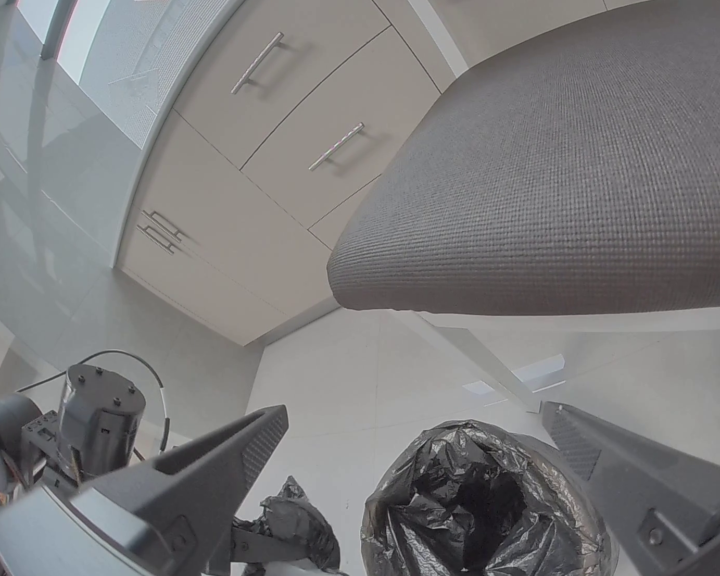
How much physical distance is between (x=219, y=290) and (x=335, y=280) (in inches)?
36.97

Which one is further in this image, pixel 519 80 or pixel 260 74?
pixel 260 74

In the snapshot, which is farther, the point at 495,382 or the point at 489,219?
the point at 495,382

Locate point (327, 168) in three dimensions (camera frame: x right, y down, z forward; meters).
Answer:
(-0.078, -0.263, 0.573)

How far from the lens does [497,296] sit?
81 millimetres

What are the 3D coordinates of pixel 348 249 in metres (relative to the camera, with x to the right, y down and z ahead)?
(-0.007, -0.022, 0.152)

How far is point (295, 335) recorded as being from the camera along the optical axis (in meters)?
1.184

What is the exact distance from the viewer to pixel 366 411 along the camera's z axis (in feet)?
2.203

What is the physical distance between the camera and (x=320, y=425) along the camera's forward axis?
29.83 inches

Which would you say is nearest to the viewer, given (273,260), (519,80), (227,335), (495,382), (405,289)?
(405,289)

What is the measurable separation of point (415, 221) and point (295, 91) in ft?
1.674

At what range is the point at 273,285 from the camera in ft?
2.944

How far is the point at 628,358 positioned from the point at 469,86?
471 mm

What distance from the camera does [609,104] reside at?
6.3 cm

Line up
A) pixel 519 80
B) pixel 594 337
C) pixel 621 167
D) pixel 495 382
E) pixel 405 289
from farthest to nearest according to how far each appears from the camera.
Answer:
pixel 594 337 → pixel 495 382 → pixel 519 80 → pixel 405 289 → pixel 621 167

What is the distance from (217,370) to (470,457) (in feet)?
3.878

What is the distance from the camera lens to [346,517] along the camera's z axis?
0.522 meters

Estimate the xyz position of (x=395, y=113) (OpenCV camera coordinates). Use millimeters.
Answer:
(59, -338, 463)

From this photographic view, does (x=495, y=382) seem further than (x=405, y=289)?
Yes

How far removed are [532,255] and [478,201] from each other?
0.032 metres

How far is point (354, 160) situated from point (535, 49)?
0.427m

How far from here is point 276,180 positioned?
1.995 feet

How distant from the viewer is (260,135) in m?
0.526
